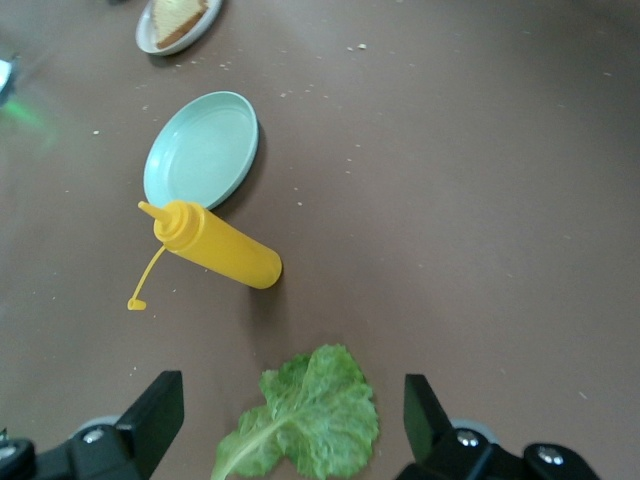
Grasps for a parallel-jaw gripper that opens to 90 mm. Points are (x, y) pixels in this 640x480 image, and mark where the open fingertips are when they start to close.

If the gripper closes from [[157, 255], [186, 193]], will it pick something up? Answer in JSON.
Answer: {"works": true}

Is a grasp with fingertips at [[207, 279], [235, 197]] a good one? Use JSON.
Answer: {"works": false, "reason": "misses"}

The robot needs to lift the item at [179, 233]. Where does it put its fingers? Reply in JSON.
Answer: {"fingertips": [[169, 263], [183, 189]]}

